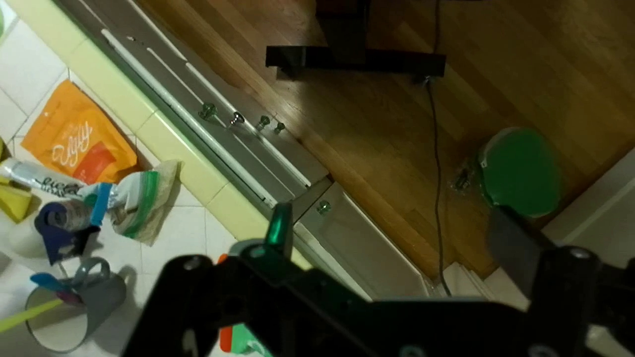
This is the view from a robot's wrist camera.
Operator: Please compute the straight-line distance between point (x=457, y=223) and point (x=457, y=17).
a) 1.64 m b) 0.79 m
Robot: b)
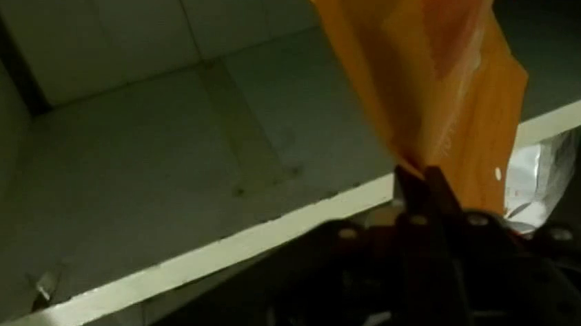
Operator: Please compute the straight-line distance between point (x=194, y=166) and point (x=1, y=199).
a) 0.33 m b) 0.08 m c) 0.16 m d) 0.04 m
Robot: c)
